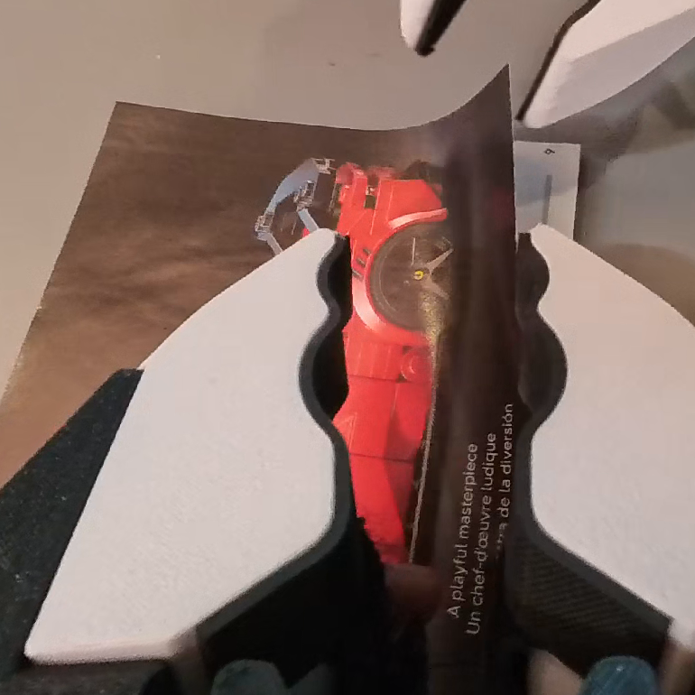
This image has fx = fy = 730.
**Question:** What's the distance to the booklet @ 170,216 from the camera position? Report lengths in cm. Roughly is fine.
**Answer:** The booklet @ 170,216 sits about 19 centimeters away.

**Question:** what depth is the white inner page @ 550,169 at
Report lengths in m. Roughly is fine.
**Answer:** Looks like 0.18 meters.

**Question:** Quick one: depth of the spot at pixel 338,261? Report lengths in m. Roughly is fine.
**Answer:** 0.12 meters, roughly.

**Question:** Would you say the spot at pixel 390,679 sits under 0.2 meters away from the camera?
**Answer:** Yes.

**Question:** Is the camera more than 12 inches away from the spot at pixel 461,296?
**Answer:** No.

